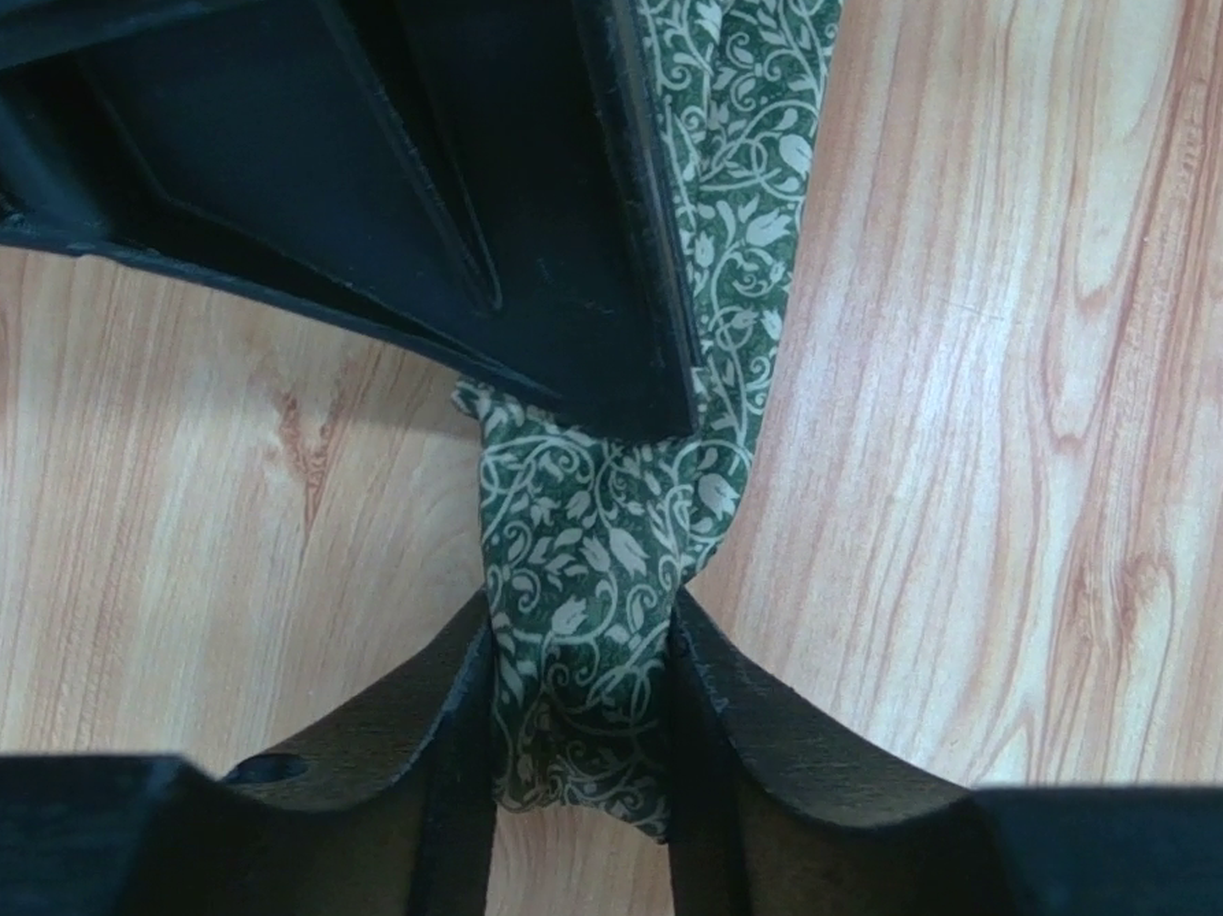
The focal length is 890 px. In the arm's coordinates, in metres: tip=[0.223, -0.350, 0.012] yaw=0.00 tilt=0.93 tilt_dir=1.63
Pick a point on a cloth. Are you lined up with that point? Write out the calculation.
Cloth: at (604, 511)
Going straight down, the gripper lands at: (584, 608)
Gap right in the image: about 0.004 m
Gap up in the image: about 0.015 m
Image right, in the arm's axes = (cos(yaw), sin(yaw)) = (cos(0.00), sin(0.00)) = (1.000, 0.000)
Image up, in the arm's axes = (-sin(yaw), cos(yaw)) = (0.000, 1.000)
Move = gap right * image right + gap up * image up = 0.004 * (1.000, 0.000) + 0.015 * (0.000, 1.000) = (0.004, 0.015) m
Goal = tip + move = (0.223, -0.350) + (0.004, 0.015) = (0.227, -0.335) m
Distance to move = sqrt(0.004^2 + 0.015^2) = 0.016 m
Lined up (within 0.02 m)? 0.016 < 0.02, so yes
